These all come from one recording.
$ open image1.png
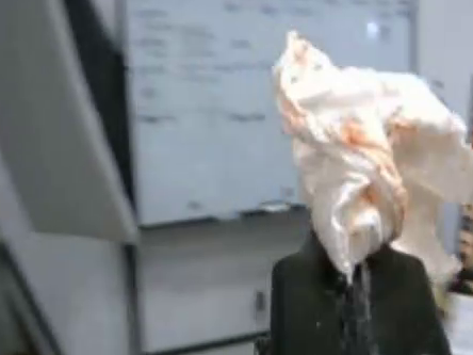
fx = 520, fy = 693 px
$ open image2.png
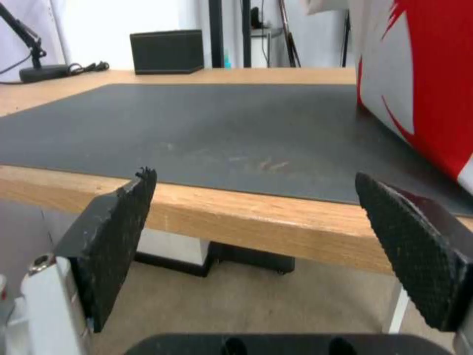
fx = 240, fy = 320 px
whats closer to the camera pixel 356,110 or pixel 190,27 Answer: Weighing pixel 356,110 against pixel 190,27 for camera distance, the nearer is pixel 356,110.
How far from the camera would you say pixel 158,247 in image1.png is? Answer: The camera sees pixel 158,247 in image1.png at a depth of 9.3 feet.
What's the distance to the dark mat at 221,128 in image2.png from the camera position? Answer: The z-distance from the camera to the dark mat at 221,128 in image2.png is 1.1 feet.
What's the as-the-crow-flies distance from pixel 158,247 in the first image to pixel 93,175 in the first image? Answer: The distance from pixel 158,247 in the first image to pixel 93,175 in the first image is 4.3 feet.
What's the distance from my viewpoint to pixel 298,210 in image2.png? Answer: The camera's distance to pixel 298,210 in image2.png comes out to 0.6 feet.
